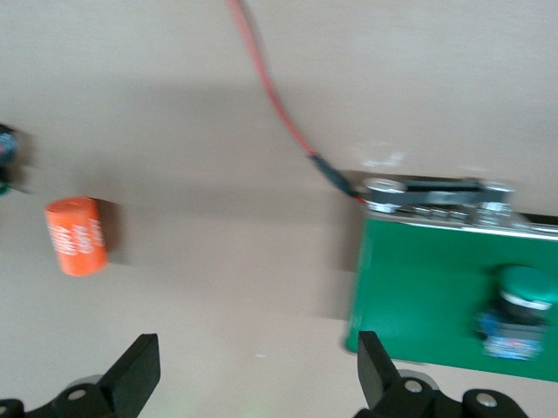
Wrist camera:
**Question:** Would the gripper still be short of the green-capped button at 519,314 after advancing 8 in in the direction it points?
**Answer:** No.

**Question:** State the lateral offset of the green-capped button at 519,314 with respect to the gripper tips.
**Answer:** About 8.1 in to the right.

